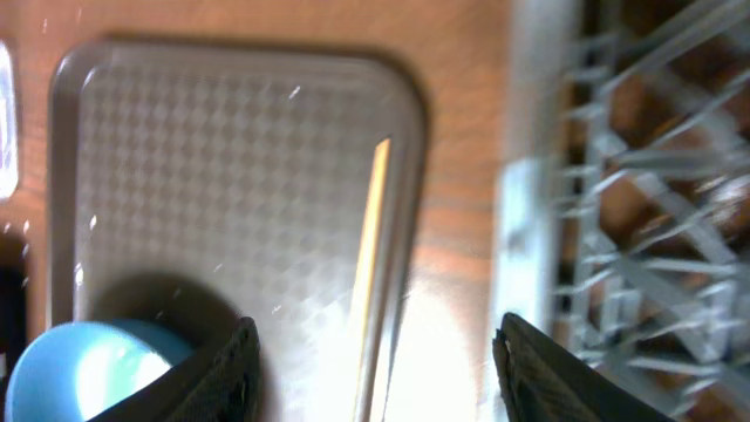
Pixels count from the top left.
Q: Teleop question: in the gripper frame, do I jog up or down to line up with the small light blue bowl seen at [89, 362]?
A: down
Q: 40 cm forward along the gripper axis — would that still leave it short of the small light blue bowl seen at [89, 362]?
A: no
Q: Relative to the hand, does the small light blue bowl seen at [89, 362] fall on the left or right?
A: left
